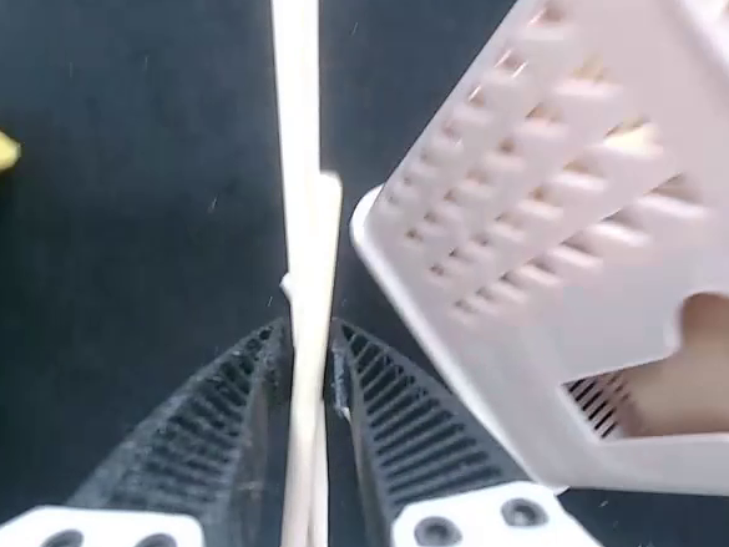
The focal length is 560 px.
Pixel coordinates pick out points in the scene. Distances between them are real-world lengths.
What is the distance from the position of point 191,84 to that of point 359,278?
0.11 m

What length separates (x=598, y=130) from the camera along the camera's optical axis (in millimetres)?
127

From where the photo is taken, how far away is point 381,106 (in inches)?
10.26

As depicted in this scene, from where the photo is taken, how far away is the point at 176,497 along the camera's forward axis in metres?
0.08

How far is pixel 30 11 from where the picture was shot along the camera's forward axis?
8.73 inches

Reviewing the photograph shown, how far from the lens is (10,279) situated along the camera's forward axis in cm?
19.1

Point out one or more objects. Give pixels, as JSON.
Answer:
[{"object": "held chopsticks", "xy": [295, 155]}]

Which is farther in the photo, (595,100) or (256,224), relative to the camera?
(256,224)

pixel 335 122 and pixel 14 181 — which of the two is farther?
pixel 335 122

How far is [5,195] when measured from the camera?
7.81 inches

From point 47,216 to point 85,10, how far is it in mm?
92

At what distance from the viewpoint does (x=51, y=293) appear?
0.19 m

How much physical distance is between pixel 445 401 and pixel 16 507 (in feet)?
0.48

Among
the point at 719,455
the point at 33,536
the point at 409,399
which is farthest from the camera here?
the point at 719,455

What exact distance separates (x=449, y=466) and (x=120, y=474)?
0.164 ft

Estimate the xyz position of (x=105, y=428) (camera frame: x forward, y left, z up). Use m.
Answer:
(0.186, 0.085, -0.051)

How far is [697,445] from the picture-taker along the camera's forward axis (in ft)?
0.50

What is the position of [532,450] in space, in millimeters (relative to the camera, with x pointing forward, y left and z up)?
(218, -64, -67)
